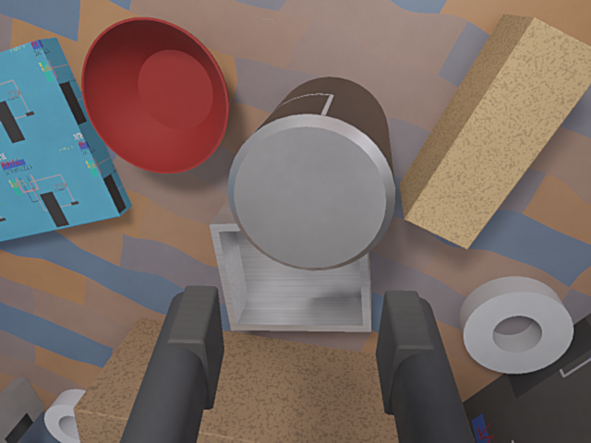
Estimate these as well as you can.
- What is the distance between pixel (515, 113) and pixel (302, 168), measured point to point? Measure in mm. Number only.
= 111
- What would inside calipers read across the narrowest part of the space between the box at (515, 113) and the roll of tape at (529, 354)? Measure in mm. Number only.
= 63
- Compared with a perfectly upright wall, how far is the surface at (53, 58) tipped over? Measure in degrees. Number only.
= 0
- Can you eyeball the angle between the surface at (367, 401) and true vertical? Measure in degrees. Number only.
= 0
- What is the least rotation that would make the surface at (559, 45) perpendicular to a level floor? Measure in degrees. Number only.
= 90
